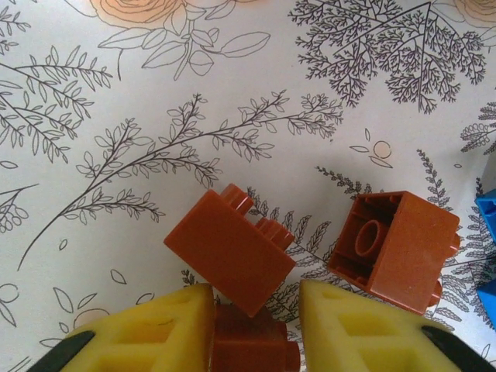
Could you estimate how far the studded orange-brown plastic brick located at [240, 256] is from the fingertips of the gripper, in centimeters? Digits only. 2.1
